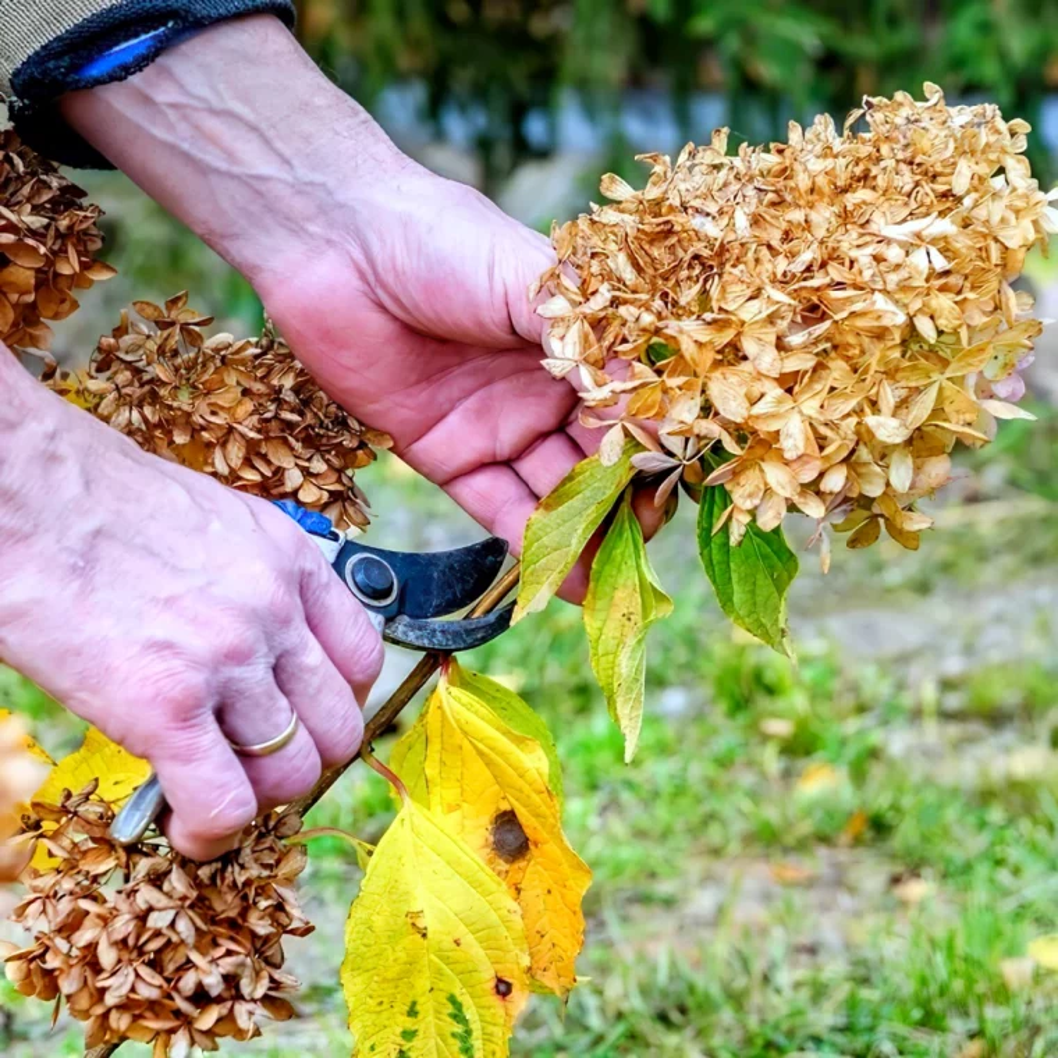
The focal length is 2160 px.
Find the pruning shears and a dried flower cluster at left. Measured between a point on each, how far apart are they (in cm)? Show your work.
Pruning shears: pixel (389, 609), depth ≈ 69.9 cm
Dried flower cluster at left: pixel (226, 408), depth ≈ 70.6 cm
Difference across the image ≈ 8.4 cm
Depth difference = 70.6 - 69.9 = 0.7 cm
Distance = sqrt(difference across the image^2 + depth difference^2) = sqrt(8.4^2 + 0.7^2) = 8.4 cm
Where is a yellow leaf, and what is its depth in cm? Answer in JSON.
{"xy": [508, 823], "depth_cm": 70.5}
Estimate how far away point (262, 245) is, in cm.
77.0
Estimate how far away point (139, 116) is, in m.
0.759
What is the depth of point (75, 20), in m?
0.721
